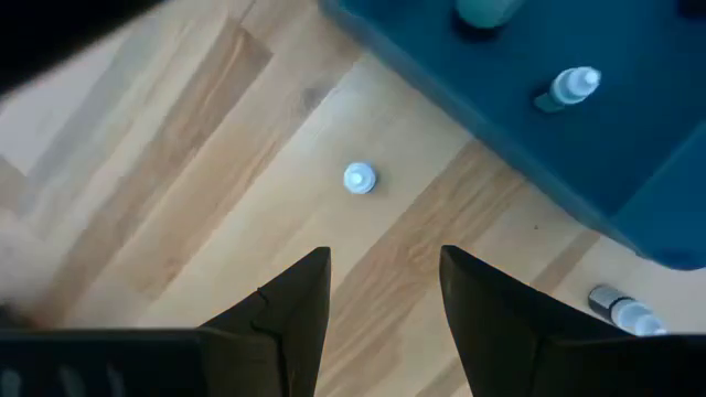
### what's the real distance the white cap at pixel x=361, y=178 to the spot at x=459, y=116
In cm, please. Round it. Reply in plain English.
Straight-line distance, the white cap at pixel x=361, y=178 to the spot at x=459, y=116: 8 cm.

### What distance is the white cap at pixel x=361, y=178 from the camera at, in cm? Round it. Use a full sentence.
The distance between the lens and the white cap at pixel x=361, y=178 is 20 cm.

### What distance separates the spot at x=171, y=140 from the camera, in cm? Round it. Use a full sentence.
Measured from the camera, the spot at x=171, y=140 is 25 cm away.

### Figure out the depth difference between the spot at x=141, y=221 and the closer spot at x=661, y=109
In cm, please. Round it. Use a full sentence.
Compared with the spot at x=661, y=109, the spot at x=141, y=221 is farther from the lens by 4 cm.

